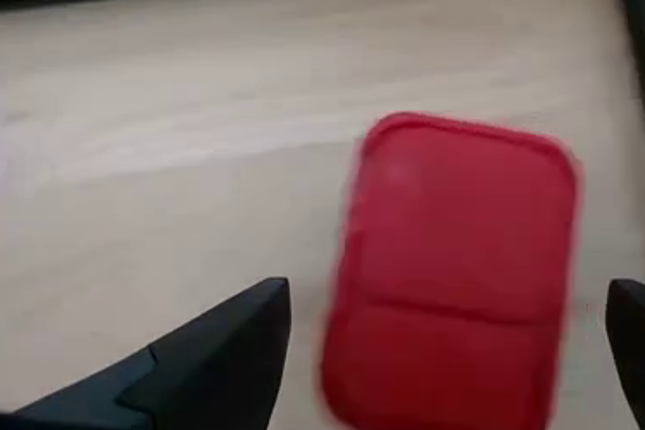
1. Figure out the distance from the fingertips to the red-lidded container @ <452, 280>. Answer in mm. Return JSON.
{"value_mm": 4}
